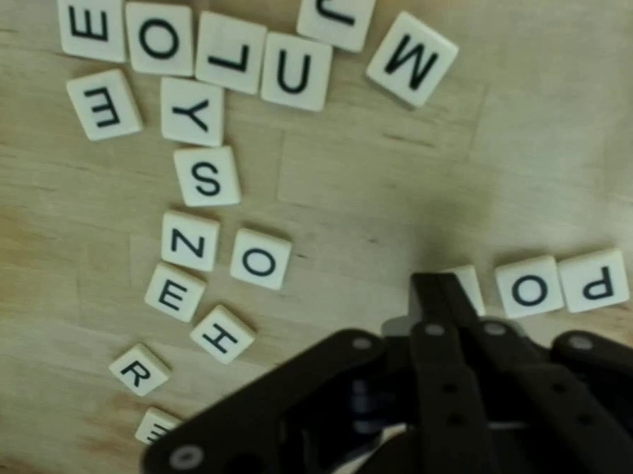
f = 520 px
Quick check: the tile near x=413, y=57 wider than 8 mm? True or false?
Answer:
true
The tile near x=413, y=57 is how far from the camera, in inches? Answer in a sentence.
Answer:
The distance from the camera to the tile near x=413, y=57 is 6 in.
